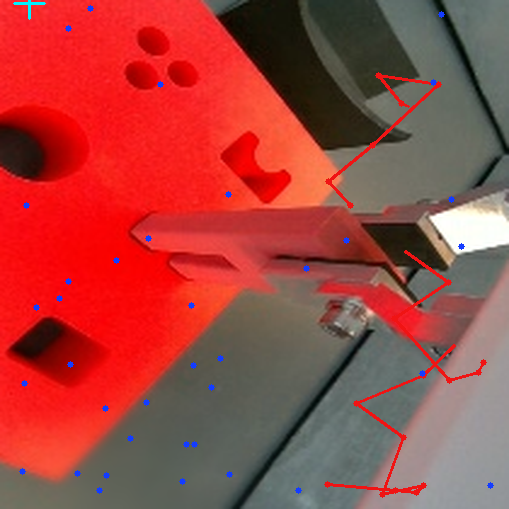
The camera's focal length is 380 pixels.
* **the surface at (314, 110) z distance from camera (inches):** 11.1
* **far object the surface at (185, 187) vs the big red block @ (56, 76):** surface at (185, 187)
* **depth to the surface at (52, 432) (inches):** 7.4
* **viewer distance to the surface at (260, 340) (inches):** 12.6
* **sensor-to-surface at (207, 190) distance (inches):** 8.7
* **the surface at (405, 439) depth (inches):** 2.7
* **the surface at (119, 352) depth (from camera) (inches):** 7.9
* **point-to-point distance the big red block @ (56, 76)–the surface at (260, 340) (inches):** 9.0
